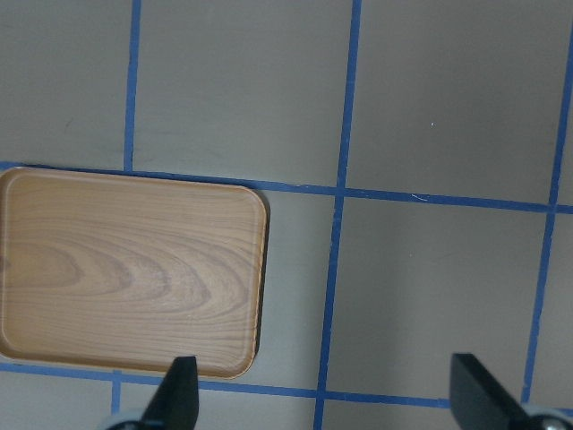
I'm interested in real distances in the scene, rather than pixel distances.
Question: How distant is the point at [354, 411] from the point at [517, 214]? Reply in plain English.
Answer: A straight line from the point at [517, 214] to the point at [354, 411] would be 299mm long.

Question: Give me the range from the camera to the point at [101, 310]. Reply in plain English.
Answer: The point at [101, 310] sits 487mm from the camera.

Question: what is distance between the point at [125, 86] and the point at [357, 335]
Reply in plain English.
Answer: Straight-line distance, the point at [125, 86] to the point at [357, 335]: 392mm.

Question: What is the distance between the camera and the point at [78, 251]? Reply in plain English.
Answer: Relative to the camera, the point at [78, 251] sits at a depth of 482mm.

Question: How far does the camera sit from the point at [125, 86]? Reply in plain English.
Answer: Relative to the camera, the point at [125, 86] sits at a depth of 471mm.

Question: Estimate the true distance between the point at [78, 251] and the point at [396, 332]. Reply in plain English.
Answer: As the crow flies, the point at [78, 251] to the point at [396, 332] is 383mm.

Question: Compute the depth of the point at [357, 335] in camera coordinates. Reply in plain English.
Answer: The camera's distance to the point at [357, 335] comes out to 488mm.

